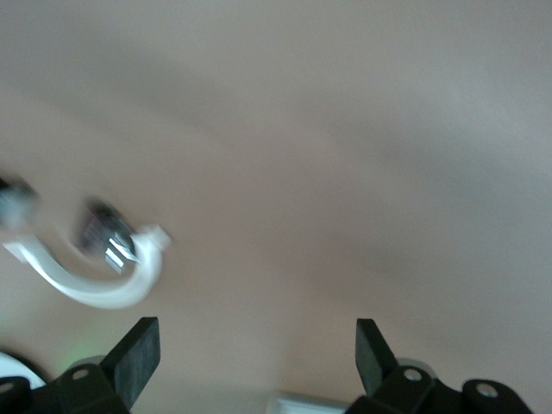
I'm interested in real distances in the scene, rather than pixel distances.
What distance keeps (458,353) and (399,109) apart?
35.0 cm

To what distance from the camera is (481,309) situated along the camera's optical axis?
41.8 centimetres

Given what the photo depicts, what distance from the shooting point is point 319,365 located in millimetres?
491

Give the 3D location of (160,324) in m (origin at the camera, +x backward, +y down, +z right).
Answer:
(-0.476, 0.163, -0.169)

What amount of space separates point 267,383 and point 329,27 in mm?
492

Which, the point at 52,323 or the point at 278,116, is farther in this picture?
the point at 52,323

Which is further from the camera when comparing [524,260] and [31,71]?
[524,260]

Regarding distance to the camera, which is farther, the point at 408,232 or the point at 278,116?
the point at 408,232

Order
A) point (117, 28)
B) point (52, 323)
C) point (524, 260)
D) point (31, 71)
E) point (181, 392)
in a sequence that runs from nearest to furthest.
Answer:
point (117, 28) < point (31, 71) < point (524, 260) < point (52, 323) < point (181, 392)

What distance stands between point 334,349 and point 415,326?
116 mm

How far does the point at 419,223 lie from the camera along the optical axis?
369mm

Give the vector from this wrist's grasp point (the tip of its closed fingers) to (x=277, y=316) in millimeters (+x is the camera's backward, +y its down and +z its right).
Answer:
(-287, 81, 8)

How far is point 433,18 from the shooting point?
28.0cm

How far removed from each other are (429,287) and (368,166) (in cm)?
18.0

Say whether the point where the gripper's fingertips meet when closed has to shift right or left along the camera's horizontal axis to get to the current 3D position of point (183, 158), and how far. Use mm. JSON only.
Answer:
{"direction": "left", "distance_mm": 91}

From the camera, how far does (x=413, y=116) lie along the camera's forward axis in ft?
1.041

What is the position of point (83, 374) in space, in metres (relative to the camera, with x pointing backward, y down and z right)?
(-0.102, 0.051, -0.060)

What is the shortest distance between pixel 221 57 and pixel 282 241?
20.7 cm

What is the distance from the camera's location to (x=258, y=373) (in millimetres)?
511

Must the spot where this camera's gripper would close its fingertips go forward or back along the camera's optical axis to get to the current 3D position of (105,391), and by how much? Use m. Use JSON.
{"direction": "back", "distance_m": 0.071}

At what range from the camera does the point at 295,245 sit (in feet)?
1.297

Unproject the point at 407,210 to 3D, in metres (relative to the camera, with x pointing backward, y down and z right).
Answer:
(-0.363, -0.001, 0.140)

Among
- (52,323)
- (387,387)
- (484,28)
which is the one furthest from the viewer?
(52,323)

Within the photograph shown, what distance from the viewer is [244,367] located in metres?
0.506

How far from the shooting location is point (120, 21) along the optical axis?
0.986 feet

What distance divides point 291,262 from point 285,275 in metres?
0.022

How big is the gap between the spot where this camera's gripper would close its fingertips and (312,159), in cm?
21.9
